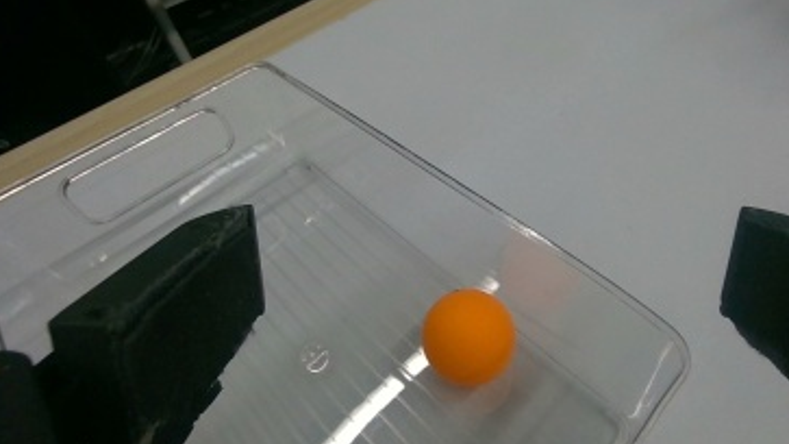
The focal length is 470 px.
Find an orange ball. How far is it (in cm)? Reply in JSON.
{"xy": [468, 329], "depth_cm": 19.1}
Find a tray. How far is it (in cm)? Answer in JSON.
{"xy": [381, 238], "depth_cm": 28.0}
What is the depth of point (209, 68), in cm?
46.3
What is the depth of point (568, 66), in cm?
38.2
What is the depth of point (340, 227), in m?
0.286
